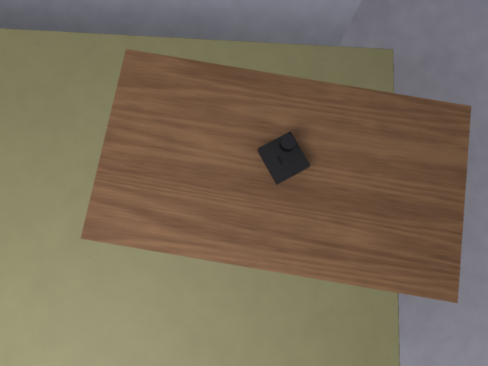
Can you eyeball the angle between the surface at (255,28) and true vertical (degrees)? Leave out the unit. 0
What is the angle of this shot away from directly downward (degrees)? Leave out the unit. 10
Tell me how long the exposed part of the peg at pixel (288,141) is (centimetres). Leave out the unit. 2.2
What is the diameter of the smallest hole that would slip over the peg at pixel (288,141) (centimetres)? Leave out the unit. 2.8
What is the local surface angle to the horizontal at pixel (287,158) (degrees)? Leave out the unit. 1
